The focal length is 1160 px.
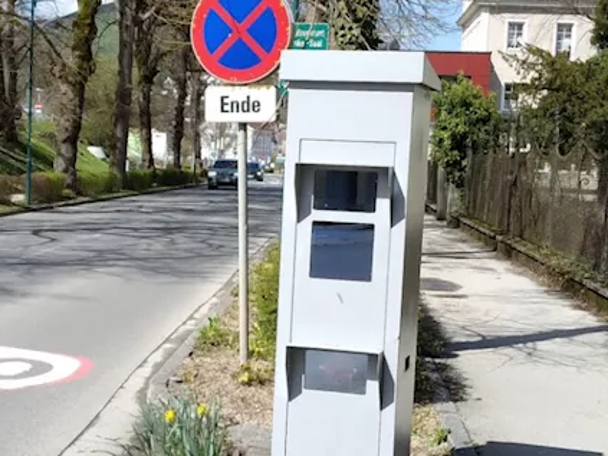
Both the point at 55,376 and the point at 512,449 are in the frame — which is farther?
the point at 55,376

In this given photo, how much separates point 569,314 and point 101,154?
217 feet

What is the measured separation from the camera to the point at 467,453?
7079 millimetres

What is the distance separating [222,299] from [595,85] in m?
15.4

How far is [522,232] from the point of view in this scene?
21.9 meters

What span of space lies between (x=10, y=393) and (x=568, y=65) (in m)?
24.0

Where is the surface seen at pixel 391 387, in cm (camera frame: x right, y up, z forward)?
(39, -72, 533)

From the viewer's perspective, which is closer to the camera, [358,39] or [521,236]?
[358,39]

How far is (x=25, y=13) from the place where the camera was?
1397 inches

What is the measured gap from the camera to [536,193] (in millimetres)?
20527

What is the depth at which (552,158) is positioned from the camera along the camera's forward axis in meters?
18.4

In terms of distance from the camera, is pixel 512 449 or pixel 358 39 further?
pixel 358 39

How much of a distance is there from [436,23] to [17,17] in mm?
20052

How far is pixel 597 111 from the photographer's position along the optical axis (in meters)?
25.4

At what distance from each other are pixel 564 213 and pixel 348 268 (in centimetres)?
1329

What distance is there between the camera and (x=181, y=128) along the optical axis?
69.0m

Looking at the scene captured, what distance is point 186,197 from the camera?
48.3 metres

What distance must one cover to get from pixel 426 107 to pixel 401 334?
1.08m

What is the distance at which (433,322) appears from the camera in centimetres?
1281

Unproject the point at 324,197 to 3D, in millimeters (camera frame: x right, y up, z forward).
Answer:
(85, 139, 5479)

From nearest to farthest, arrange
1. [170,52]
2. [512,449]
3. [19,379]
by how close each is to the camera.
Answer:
[512,449] → [19,379] → [170,52]

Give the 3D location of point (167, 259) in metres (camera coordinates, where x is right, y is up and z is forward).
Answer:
(-2.36, -0.54, 19.88)

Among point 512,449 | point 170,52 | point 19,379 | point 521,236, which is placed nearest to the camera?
point 512,449
